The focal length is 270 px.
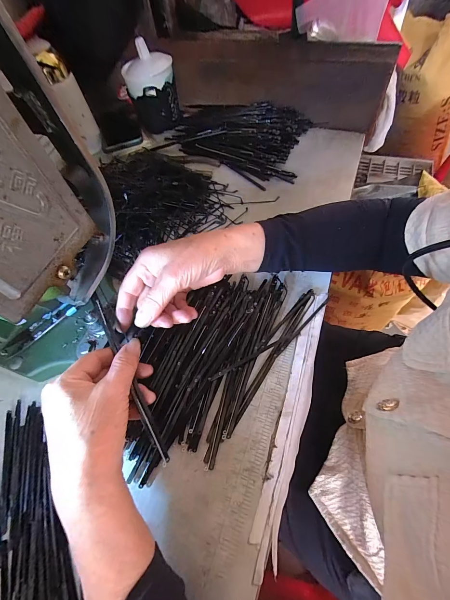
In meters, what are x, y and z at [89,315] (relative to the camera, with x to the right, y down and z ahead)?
(-0.137, 0.016, 0.270)

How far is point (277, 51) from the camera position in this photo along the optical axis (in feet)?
1.43

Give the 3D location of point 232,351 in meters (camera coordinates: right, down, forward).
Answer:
(0.008, 0.055, 0.287)

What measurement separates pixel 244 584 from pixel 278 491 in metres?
0.07

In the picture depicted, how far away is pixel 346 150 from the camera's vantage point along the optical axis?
0.47 meters

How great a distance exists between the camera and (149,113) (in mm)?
511

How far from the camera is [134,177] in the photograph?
0.44 metres

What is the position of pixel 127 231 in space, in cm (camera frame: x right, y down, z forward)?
(-13.8, -9.7, 37.8)

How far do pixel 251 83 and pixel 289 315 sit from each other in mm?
444

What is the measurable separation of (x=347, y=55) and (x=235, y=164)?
239 millimetres

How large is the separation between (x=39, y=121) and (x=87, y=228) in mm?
74

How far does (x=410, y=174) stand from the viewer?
0.91 metres

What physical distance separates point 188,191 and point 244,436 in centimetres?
35.6

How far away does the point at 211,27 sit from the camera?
1.480 feet

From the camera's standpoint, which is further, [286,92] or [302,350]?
[286,92]

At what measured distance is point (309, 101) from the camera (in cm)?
48.7

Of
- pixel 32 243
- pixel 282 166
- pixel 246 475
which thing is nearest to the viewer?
pixel 32 243

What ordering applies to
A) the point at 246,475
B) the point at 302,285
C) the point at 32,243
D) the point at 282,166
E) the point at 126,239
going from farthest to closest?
the point at 282,166, the point at 126,239, the point at 302,285, the point at 246,475, the point at 32,243

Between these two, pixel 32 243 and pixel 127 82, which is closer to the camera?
pixel 32 243

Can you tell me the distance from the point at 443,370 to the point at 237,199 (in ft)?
1.10

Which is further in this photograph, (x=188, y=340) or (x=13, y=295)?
(x=188, y=340)

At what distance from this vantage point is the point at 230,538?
8.70 inches

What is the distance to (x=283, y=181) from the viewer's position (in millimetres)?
435
